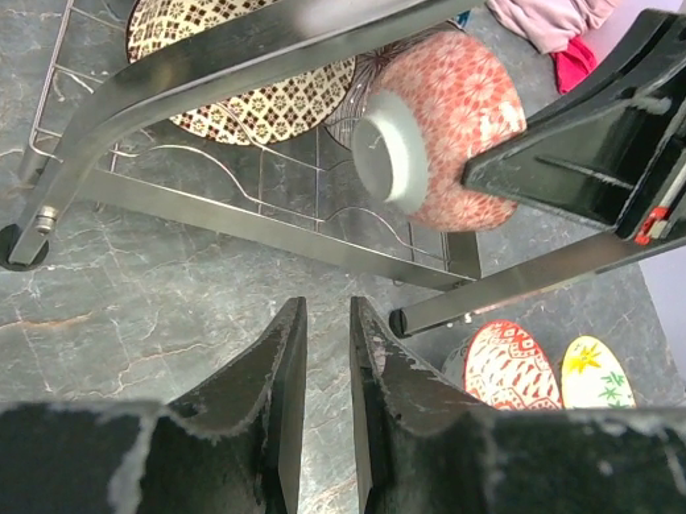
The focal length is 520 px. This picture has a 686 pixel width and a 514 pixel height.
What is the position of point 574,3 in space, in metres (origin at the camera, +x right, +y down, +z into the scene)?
(0.359, -0.394, 0.785)

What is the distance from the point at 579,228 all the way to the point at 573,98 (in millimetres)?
462

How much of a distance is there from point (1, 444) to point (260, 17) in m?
0.12

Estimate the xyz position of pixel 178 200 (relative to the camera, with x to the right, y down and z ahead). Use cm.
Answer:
(-7.6, -2.6, 23.5)

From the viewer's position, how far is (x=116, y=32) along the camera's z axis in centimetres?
32.2

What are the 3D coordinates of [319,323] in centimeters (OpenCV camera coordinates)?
(-1.6, 4.5, 35.4)

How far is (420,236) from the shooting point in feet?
1.48

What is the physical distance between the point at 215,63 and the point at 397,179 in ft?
0.50

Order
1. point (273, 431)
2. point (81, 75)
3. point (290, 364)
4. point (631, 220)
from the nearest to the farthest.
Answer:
point (273, 431), point (290, 364), point (631, 220), point (81, 75)

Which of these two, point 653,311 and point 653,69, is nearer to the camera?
point 653,69

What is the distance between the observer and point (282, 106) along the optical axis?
0.953 ft

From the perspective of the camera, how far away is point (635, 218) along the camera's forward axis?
0.24 m

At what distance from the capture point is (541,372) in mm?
404

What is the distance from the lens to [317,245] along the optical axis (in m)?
0.28

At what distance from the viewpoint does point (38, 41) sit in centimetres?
28.8

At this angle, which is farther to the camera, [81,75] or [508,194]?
[81,75]

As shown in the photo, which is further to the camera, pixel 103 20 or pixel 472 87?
pixel 103 20

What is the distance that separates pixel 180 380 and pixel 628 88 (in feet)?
0.87

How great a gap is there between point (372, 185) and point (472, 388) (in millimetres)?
153

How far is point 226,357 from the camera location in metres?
0.30

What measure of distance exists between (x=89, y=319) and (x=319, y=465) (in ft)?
0.53

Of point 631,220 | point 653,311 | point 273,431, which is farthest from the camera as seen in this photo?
point 653,311

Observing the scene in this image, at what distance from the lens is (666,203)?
9.31 inches
